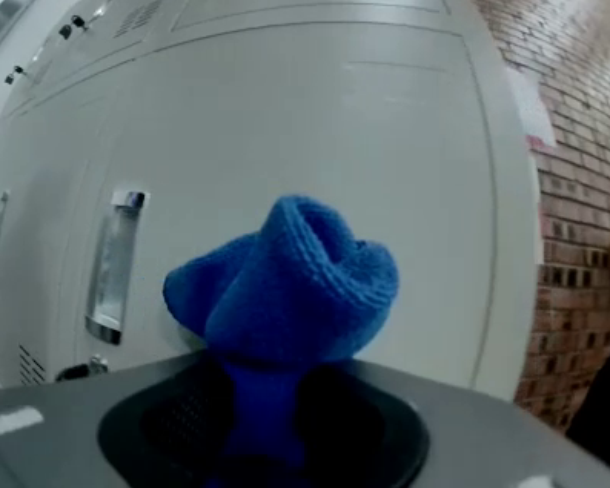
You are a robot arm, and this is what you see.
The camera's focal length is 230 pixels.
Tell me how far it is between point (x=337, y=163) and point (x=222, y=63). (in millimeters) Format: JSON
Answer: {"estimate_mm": 123}
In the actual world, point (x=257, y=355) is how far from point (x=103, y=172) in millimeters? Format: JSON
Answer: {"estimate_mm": 183}
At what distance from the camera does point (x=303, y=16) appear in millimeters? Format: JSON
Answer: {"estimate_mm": 139}
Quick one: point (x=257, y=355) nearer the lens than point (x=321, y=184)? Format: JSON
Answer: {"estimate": true}
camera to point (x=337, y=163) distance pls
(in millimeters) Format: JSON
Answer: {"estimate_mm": 119}
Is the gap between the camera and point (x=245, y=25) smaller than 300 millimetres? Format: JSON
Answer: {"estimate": true}
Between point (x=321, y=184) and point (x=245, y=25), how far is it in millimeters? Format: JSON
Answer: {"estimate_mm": 164}
